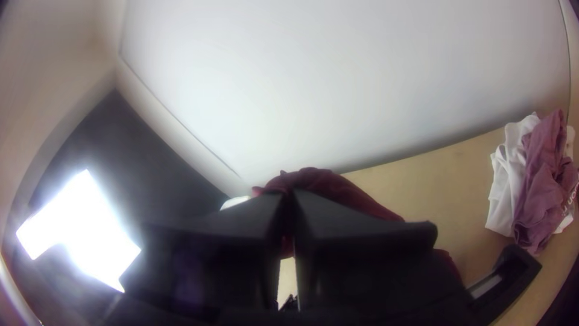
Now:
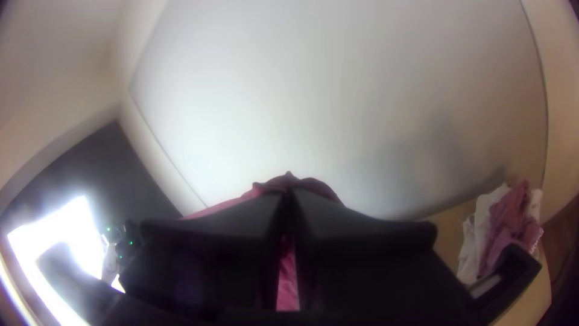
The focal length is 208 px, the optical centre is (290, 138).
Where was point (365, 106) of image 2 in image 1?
[364, 14]
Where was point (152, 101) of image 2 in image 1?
[144, 59]
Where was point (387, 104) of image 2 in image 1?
[390, 10]
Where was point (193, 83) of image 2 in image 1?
[178, 28]
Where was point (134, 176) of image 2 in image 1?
[143, 141]
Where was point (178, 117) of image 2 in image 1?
[171, 67]
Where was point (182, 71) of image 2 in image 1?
[166, 19]
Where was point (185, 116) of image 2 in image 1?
[177, 64]
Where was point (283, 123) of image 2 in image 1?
[275, 46]
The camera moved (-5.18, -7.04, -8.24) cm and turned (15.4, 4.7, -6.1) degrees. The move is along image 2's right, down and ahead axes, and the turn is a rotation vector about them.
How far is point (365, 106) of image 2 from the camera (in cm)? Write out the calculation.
Same point in image 1: (364, 14)
Lens distortion: too large to triangulate
Depth by eye ≈ 59.0 cm
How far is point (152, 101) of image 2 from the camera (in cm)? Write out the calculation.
Same point in image 1: (144, 59)
Lens distortion: too large to triangulate
Depth by eye ≈ 102.4 cm
